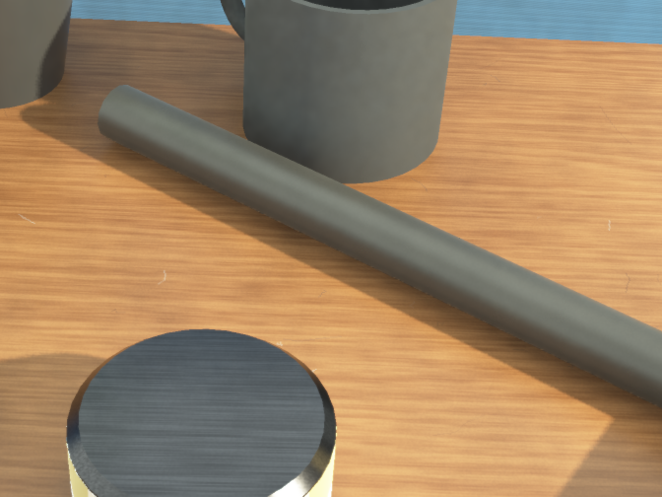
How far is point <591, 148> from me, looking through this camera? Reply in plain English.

About 59.5 centimetres from the camera.

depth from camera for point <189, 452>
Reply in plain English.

Roughly 39.8 centimetres.

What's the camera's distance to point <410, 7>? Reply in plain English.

51.6 centimetres, roughly.

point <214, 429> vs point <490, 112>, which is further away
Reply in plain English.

That would be point <490, 112>.

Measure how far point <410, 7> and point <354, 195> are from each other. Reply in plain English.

Around 7.7 centimetres, point to point.

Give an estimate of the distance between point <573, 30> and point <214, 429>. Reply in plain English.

It's about 52.8 centimetres.

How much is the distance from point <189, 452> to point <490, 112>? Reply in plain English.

I get 27.4 centimetres.

